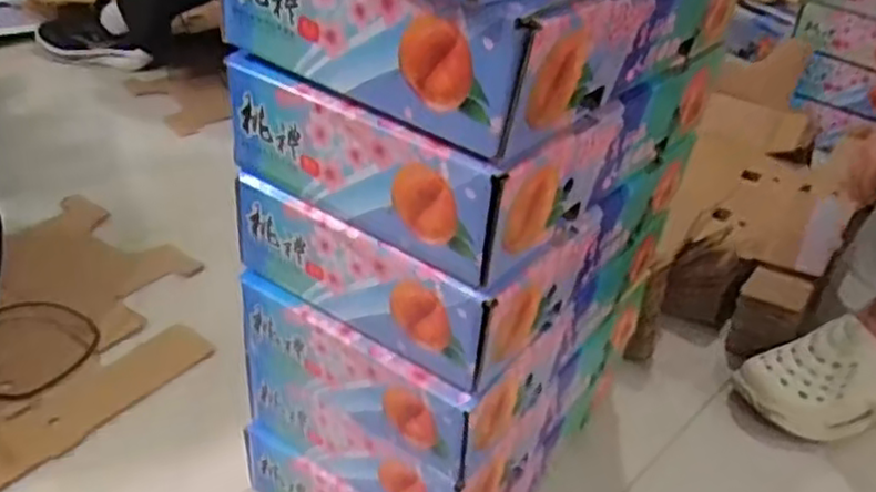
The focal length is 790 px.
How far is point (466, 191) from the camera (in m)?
0.624
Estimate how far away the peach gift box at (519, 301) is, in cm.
74.2
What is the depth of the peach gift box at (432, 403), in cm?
79.7
